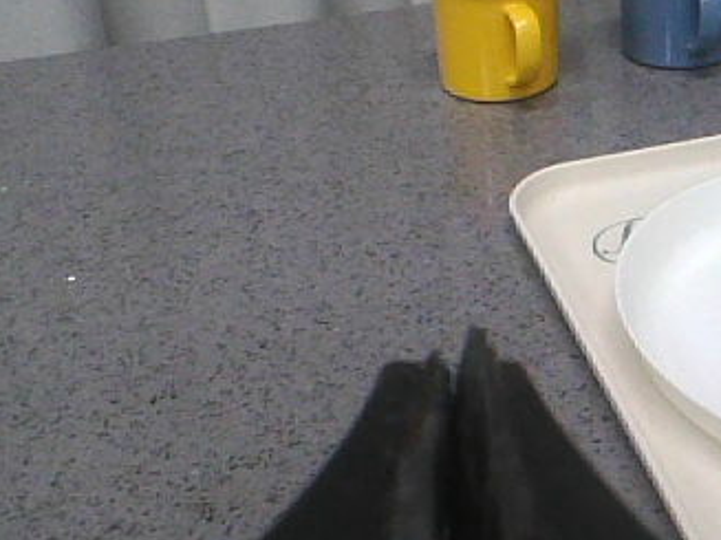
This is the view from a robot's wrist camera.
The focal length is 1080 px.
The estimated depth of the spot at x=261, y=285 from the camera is 46 cm.
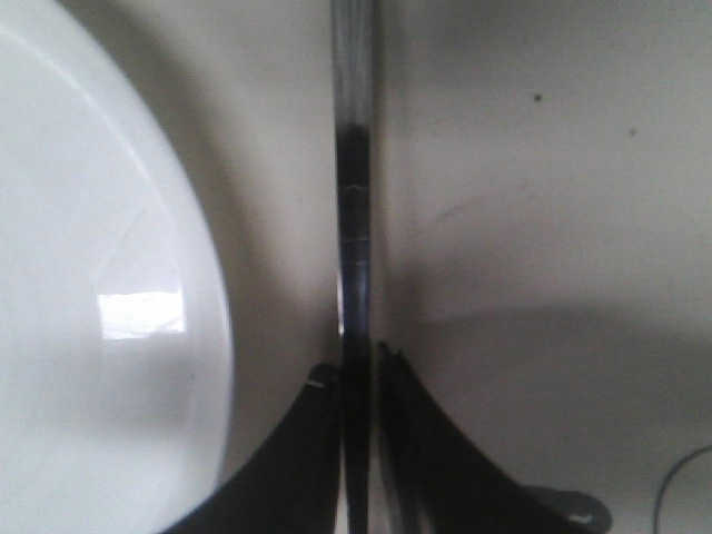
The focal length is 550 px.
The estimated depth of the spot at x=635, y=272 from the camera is 12 cm.
